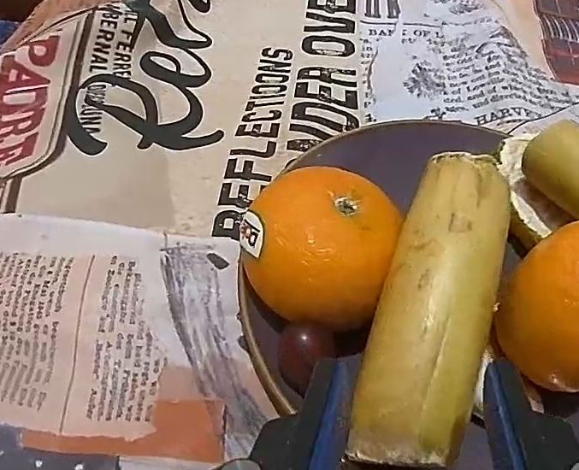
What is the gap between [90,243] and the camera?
21.4cm

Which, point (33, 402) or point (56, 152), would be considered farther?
point (56, 152)

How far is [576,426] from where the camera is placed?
0.568ft

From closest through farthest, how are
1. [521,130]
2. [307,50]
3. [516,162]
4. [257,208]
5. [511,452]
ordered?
[511,452], [257,208], [516,162], [521,130], [307,50]

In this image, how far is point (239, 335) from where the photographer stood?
20.0 cm

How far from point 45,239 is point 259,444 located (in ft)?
0.53

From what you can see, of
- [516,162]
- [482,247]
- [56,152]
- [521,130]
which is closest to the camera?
[482,247]

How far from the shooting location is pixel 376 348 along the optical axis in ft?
0.49

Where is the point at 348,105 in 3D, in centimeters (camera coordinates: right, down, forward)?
(3.5, -8.1, 32.3)

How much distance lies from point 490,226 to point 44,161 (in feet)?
0.71

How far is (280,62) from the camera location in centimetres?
36.6

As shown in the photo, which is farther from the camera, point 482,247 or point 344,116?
point 344,116

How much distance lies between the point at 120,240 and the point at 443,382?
0.14 m

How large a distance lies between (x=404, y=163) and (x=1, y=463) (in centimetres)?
21.8

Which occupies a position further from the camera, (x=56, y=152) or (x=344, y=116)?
(x=344, y=116)

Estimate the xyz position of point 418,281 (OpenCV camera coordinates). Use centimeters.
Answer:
(3.8, 1.4, 15.2)

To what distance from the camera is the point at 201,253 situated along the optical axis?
219 millimetres

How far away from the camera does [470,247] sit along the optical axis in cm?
15.4

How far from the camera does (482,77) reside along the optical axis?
1.109ft

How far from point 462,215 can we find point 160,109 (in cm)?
20.9

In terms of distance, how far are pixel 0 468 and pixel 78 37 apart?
11.00 inches

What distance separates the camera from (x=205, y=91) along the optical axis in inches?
13.10

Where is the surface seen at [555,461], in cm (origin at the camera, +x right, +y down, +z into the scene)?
(4.2, 3.8, 7.3)
